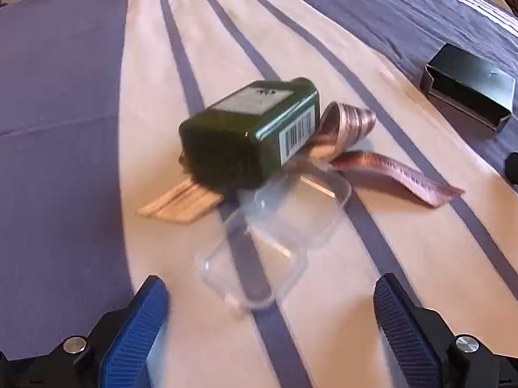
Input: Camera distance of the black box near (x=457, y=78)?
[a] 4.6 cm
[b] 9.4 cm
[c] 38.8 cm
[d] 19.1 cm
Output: d
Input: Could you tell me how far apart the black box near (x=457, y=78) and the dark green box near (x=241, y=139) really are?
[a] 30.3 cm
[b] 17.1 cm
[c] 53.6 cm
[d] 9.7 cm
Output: b
